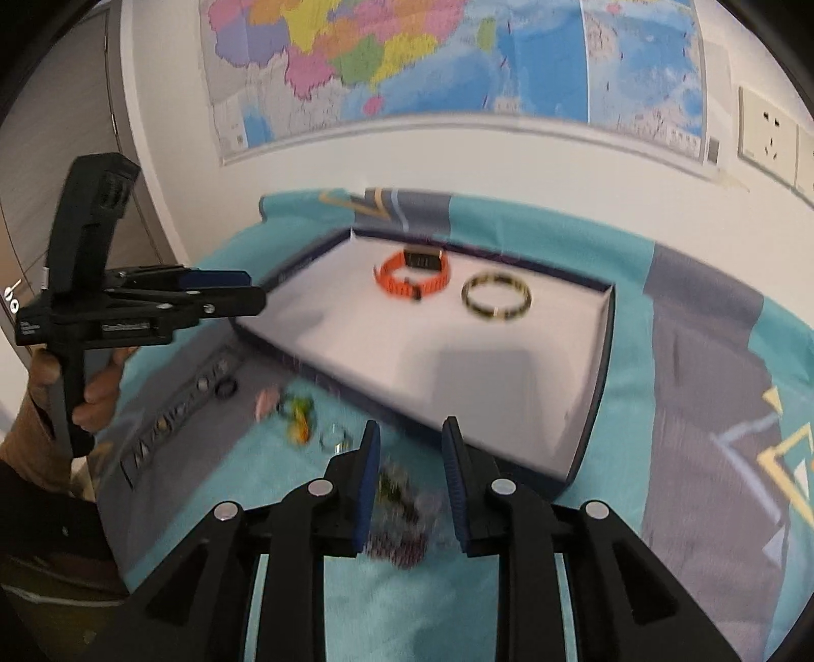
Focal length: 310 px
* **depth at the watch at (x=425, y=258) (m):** 0.30
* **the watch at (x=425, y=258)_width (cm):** 7
